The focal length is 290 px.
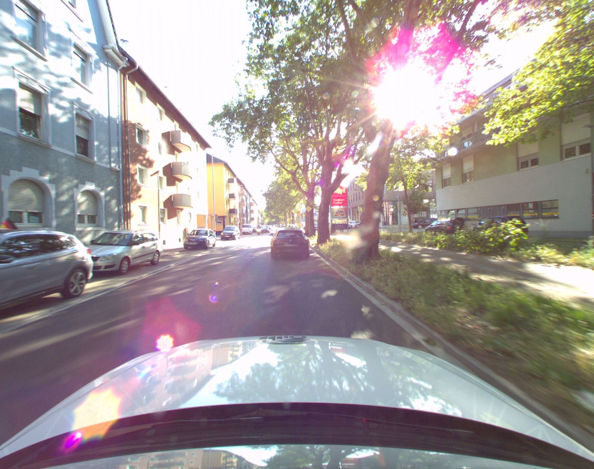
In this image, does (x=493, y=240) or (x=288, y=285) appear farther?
(x=493, y=240)

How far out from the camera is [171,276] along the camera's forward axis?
942 cm

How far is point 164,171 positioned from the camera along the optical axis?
913 inches

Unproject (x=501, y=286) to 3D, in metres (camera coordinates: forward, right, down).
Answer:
(5.58, 3.66, 0.92)

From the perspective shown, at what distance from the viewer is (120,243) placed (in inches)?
405

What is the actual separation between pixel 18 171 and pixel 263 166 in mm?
22577

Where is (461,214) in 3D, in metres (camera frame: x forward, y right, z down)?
(34.31, 18.36, -2.31)

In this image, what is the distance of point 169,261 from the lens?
1351 cm

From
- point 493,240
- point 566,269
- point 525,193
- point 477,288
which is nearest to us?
point 477,288

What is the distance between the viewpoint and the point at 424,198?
5064cm

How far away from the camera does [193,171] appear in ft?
103

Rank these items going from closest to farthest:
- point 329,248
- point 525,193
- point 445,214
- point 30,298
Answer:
point 30,298 < point 329,248 < point 525,193 < point 445,214

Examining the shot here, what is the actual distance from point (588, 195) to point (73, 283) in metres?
28.3

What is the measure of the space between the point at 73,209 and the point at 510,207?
32586 millimetres

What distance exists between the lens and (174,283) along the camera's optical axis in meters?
8.18

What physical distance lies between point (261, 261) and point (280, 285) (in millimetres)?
4844

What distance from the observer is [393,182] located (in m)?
36.0

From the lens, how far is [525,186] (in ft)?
83.7

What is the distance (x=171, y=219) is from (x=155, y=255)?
13.2 m

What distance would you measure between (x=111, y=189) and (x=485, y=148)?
106 feet

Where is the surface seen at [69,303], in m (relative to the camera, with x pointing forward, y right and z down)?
(6.21, -5.04, 1.51)

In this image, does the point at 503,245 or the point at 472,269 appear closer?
the point at 472,269

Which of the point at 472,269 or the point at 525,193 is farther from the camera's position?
the point at 525,193
